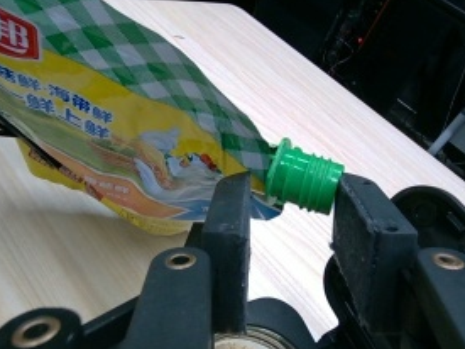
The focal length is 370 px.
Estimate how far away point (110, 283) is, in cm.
23.1
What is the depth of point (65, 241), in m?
0.239
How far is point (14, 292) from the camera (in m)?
0.206
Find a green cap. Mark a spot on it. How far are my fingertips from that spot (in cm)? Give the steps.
Where the fingertips would meet: at (290, 200), depth ≈ 11.2 cm
Green cap: at (303, 175), depth ≈ 11.2 cm
Ahead = object depth − fingertip depth = 11.2 − 11.2 = 0.0 cm
Right of the fingertips ≈ 0.4 cm
Down from the fingertips ≈ -0.8 cm
Total distance = √(ahead² + right² + down²) = √(0.0² + 0.4² + (-0.8)²) = 0.9 cm
